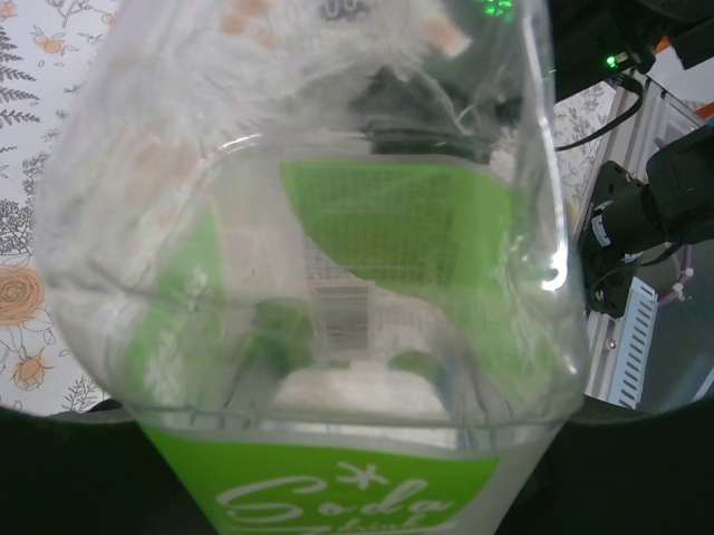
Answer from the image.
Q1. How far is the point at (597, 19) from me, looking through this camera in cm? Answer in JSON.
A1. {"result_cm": 21.2}

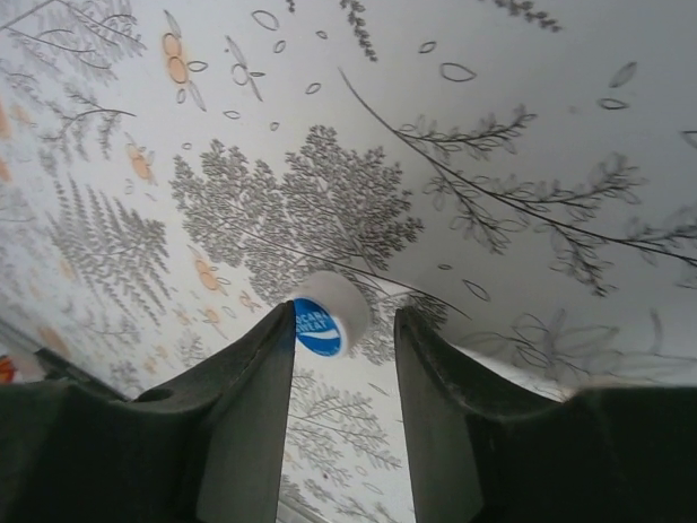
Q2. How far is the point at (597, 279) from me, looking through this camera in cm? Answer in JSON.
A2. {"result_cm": 10.7}

